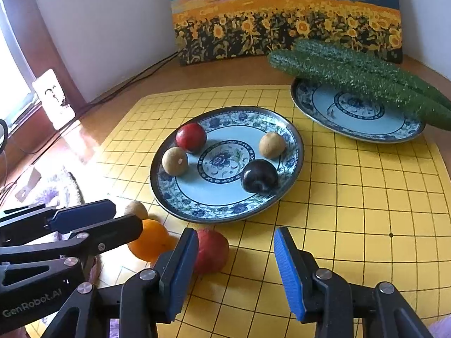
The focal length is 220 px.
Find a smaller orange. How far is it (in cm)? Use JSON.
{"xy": [153, 242], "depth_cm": 14.6}
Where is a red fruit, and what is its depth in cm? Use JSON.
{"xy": [214, 245], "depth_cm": 13.4}
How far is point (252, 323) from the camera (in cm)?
11.9
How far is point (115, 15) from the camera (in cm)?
36.1
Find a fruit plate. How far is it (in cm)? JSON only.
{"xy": [208, 194], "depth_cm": 18.8}
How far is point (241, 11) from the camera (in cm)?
34.5
